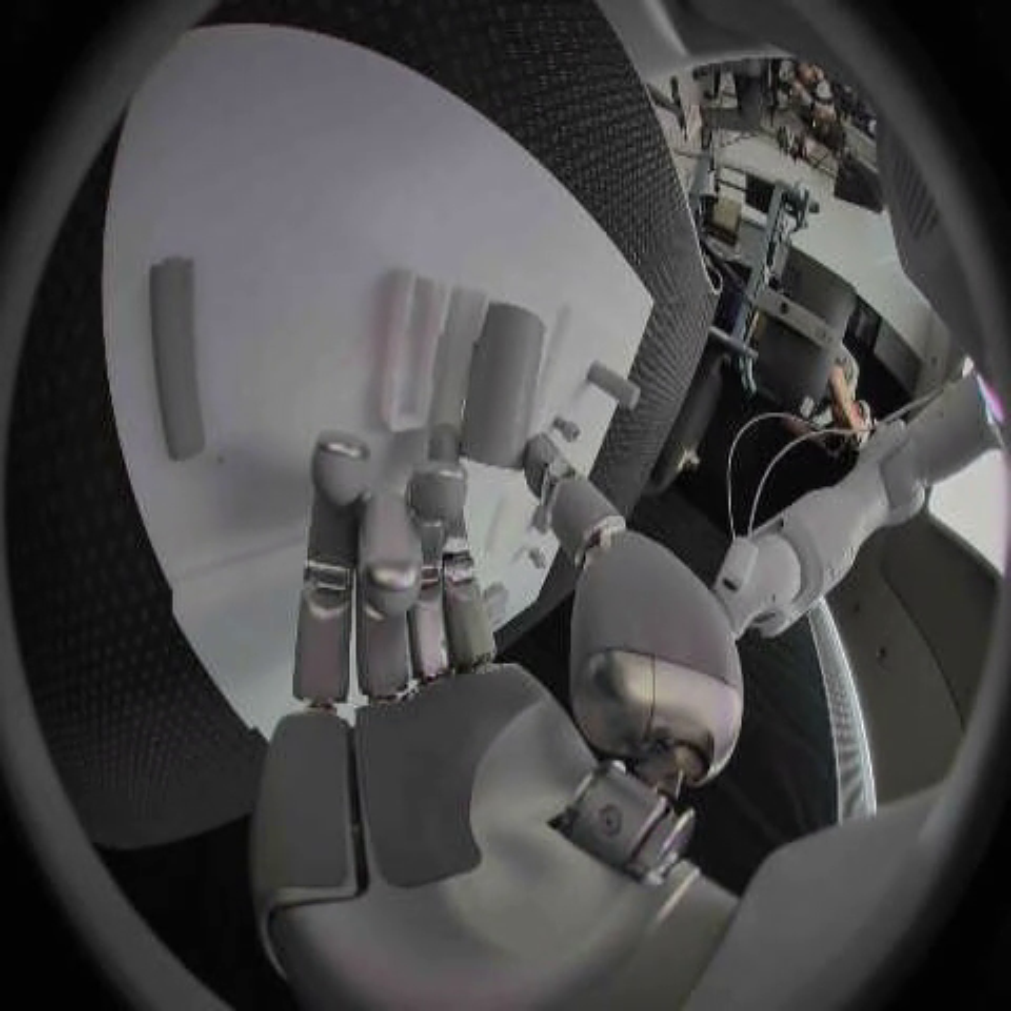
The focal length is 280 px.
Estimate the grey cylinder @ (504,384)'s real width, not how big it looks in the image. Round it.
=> About 3 centimeters
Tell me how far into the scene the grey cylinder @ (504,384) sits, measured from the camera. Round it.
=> About 12 centimeters
